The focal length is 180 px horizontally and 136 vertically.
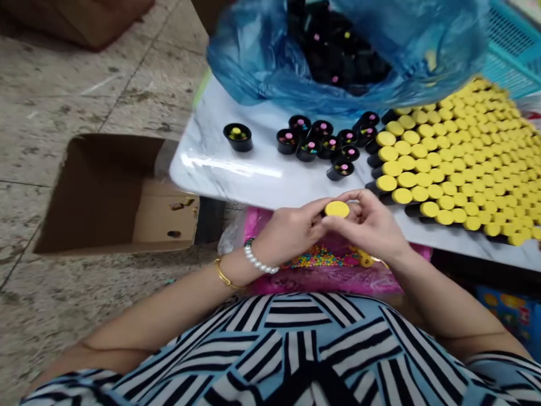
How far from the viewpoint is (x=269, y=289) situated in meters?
0.318

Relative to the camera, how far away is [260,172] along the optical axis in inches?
10.84

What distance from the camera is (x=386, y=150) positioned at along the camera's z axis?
23.9 cm

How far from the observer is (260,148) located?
282mm

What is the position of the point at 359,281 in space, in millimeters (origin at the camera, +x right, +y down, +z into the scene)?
(165, 198, 314)

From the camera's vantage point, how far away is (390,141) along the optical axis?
24.1 cm

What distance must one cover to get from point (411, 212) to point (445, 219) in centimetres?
5.3

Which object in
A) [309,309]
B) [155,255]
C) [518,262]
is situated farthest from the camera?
[155,255]

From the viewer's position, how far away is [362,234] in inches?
7.33

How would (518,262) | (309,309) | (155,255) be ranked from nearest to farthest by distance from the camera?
(309,309)
(518,262)
(155,255)

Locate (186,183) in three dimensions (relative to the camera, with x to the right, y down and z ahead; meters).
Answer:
(-0.100, -0.032, 0.275)

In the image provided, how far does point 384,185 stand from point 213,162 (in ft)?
0.791

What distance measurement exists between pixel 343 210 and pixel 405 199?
0.103m

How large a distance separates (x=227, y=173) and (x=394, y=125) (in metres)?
0.273

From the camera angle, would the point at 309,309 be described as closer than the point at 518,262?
Yes

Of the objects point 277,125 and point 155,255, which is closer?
point 277,125

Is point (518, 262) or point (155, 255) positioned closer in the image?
point (518, 262)

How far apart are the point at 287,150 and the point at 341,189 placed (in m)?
0.114

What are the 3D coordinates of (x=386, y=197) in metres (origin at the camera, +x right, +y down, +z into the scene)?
(0.189, -0.012, 0.264)

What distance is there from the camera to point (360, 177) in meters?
0.275

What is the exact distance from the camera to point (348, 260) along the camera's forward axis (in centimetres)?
38.3

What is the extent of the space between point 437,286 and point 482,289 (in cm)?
75.7

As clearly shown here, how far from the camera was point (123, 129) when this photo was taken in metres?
1.076
